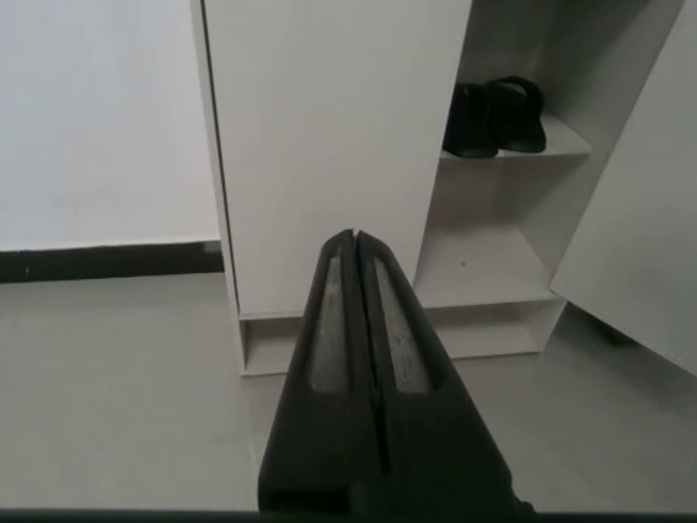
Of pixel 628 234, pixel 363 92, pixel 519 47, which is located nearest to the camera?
pixel 363 92

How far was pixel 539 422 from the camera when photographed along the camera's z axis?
74.2cm

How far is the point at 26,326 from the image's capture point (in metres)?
0.78

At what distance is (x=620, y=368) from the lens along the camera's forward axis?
0.84m

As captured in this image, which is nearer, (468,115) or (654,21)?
(654,21)

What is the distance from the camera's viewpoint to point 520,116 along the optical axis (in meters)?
0.67

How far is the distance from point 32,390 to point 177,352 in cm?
22.3

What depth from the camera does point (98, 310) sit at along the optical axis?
32.02 inches

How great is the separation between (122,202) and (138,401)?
0.34 metres

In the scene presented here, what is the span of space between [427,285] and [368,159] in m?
0.28

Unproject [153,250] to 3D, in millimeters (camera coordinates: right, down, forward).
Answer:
(-362, -20, 853)

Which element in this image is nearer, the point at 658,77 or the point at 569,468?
the point at 658,77

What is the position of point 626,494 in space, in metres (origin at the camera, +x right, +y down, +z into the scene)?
(0.382, 0.322, 0.674)

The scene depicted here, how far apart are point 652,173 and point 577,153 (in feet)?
0.35

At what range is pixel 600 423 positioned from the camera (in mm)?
752

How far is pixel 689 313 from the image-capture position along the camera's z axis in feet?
2.00

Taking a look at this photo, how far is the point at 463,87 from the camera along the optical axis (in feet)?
2.36

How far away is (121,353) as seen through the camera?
2.481 ft

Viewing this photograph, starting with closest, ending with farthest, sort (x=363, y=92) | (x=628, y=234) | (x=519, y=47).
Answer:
(x=363, y=92) < (x=628, y=234) < (x=519, y=47)

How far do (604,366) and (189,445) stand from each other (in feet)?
2.27

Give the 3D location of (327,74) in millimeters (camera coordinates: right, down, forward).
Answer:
(-21, -176, 450)

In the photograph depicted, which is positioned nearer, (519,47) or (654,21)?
(654,21)

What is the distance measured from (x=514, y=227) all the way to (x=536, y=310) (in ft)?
0.49
